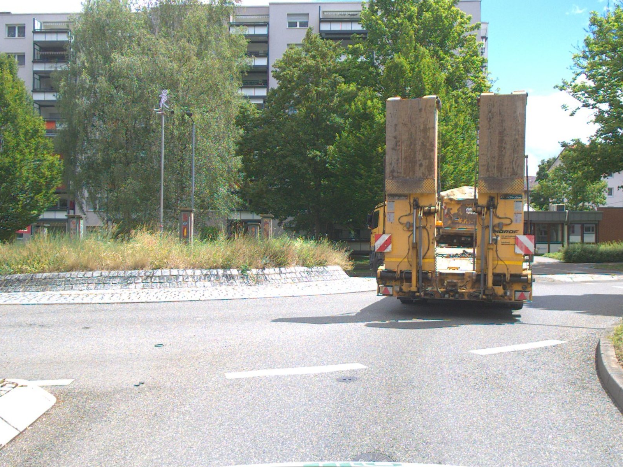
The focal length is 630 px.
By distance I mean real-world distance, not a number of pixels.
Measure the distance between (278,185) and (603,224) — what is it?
26572 mm

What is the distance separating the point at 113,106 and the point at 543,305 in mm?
31238

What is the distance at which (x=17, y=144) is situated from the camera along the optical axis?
101ft

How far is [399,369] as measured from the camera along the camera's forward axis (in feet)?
21.2

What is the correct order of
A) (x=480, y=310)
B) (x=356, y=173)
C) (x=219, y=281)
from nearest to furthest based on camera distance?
(x=480, y=310)
(x=219, y=281)
(x=356, y=173)

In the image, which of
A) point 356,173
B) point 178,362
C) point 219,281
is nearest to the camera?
point 178,362

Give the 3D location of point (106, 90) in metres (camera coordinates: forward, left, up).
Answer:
(39.21, 12.75, 8.46)

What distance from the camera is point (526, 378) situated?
20.3ft

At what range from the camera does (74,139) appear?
4230 centimetres

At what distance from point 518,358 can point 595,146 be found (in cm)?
3091

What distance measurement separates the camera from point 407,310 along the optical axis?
1090 cm

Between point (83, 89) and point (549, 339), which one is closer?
point (549, 339)

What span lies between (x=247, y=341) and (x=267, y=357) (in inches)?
40.8

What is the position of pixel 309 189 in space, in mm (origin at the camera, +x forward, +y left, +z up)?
(38340, 105, 2557)

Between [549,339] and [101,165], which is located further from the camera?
[101,165]

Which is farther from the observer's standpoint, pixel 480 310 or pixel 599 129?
pixel 599 129

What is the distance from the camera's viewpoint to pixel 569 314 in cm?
1048

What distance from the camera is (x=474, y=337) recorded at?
8279 mm

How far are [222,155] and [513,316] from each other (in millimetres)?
35064

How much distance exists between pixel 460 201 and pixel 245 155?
19.3m

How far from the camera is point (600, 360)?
6866 millimetres

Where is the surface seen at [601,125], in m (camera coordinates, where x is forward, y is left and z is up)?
(33.03, -15.32, 5.43)

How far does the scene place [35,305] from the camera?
11.8m
